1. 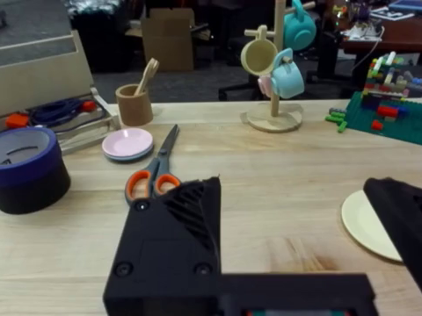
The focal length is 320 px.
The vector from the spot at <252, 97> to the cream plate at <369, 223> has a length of 88.6 inches.
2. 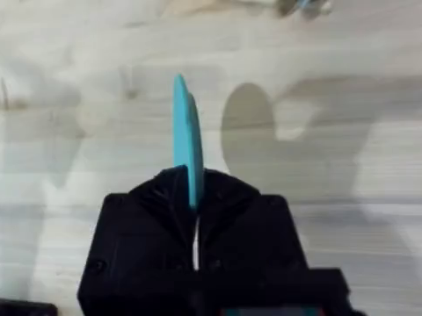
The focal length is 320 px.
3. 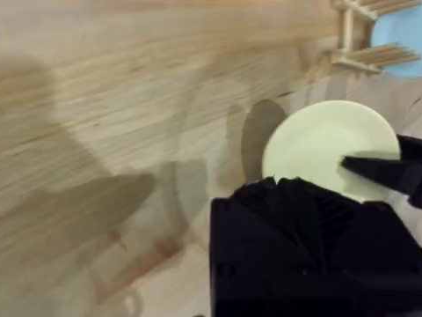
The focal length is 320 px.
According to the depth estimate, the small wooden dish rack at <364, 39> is 17.7 inches from the camera.
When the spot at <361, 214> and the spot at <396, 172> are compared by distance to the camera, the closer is the spot at <361, 214>.
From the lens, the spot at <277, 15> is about 12.9 inches away.
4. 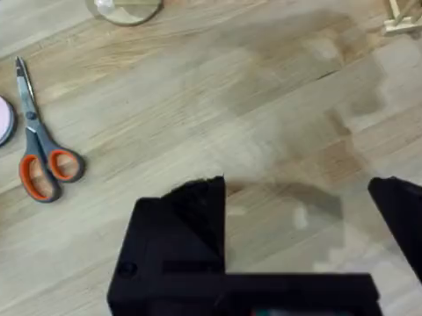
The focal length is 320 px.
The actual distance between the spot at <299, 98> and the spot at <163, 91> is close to 7.4 inches.
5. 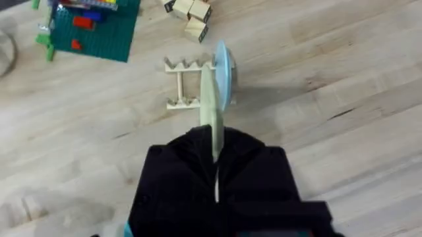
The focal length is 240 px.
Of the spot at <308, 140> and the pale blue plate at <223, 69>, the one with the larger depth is the spot at <308, 140>.
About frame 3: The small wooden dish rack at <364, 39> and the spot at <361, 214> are 14.7 inches apart.
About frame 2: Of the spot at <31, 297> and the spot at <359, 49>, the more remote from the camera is the spot at <31, 297>.
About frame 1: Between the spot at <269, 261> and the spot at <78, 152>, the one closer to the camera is the spot at <269, 261>.
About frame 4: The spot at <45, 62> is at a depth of 18.3 inches.
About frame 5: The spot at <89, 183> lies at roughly 17.6 inches from the camera.
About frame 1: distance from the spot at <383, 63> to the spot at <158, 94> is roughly 93.8 inches
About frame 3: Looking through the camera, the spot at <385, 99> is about 20.4 inches away.
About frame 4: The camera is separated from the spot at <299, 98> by 17.2 inches.
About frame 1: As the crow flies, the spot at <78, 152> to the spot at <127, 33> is 115.1 inches.
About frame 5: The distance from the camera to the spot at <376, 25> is 17.7 inches.
